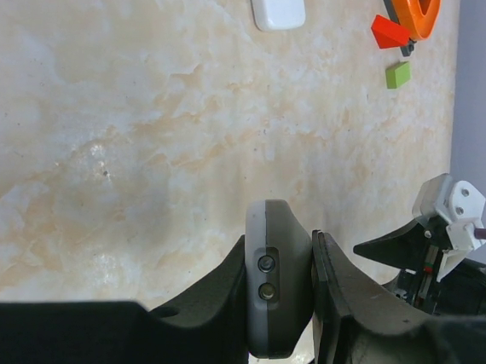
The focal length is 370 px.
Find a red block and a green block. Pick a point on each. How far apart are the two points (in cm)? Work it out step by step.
Red block: pixel (391, 34), depth ≈ 45.3 cm
Green block: pixel (398, 71), depth ≈ 49.3 cm
Offset across the image ≈ 3.8 cm
Depth offset = 49.3 − 45.3 = 4.0 cm
Straight-line distance = √(offset across the image² + depth offset²) = √(3.8² + 4.0²) = 5.5 cm
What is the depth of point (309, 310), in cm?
11.8
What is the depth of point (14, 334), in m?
0.031
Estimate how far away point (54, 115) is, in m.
0.195
